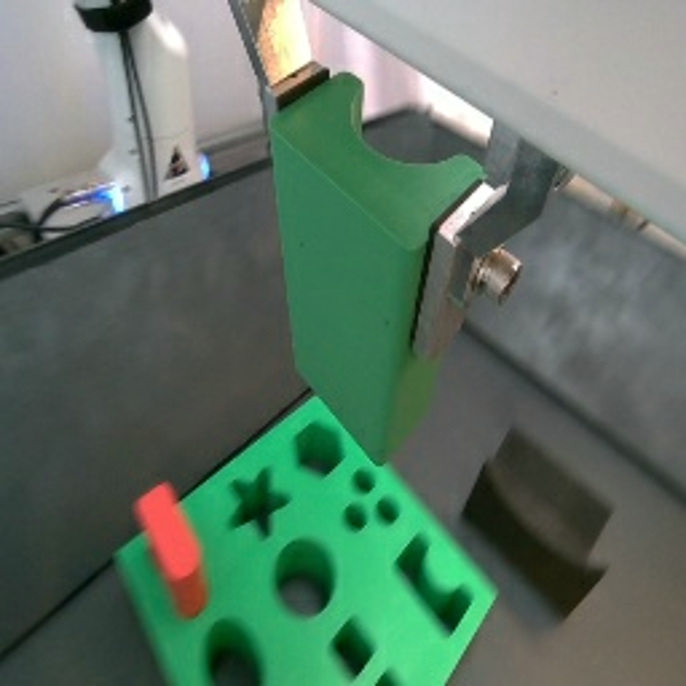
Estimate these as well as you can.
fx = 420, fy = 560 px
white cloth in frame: No.
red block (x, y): (170, 545)
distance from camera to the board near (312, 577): 40 cm.
